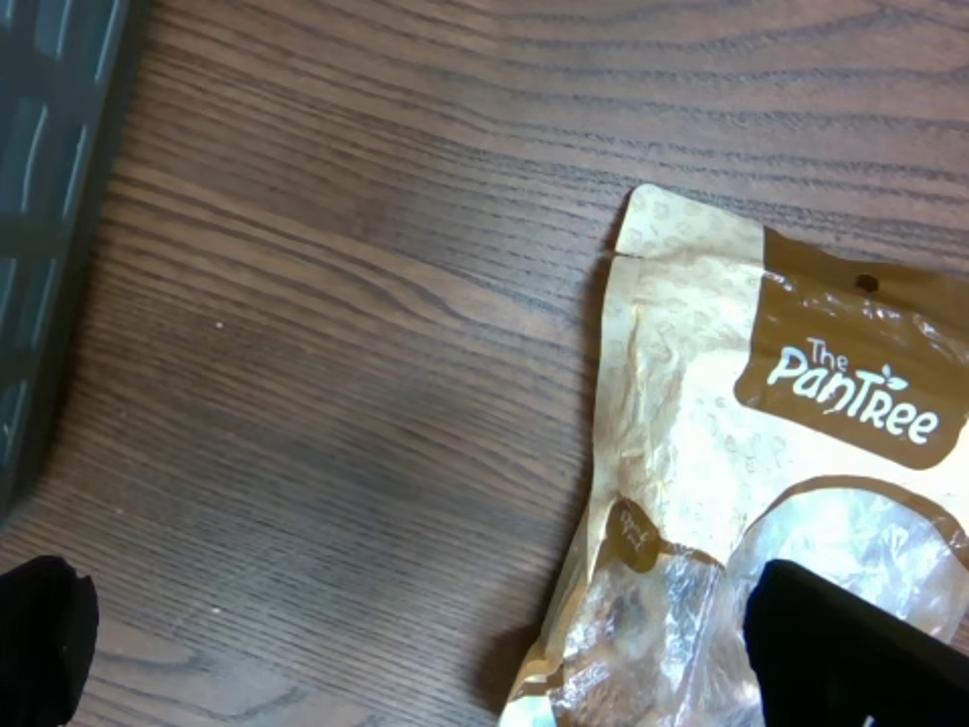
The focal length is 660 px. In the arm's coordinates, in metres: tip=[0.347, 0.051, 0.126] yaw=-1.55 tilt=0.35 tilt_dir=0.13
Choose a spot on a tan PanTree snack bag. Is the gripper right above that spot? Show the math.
Tan PanTree snack bag: pixel (820, 414)
Going straight down, the gripper lands at: (410, 422)
Offset right in the picture ≈ 0.123 m
Offset up in the picture ≈ 0.009 m
Picture right, in the arm's axes = (cos(yaw), sin(yaw)) = (cos(-1.55), sin(-1.55)) = (0.021, -1.000)
Picture up, in the arm's axes = (-sin(yaw), cos(yaw)) = (1.000, 0.021)
Move = offset right · picture right + offset up · picture up = 0.123 · (0.021, -1.000) + 0.009 · (1.000, 0.021) = (0.012, -0.123) m
Goal = tip + move = (0.347, 0.051) + (0.012, -0.123) = (0.359, -0.072) m
Length of the move = √(0.012² + (-0.123)²) = 0.124 m
Lined up (within 0.02 m)? 0.124 ≥ 0.02, so no
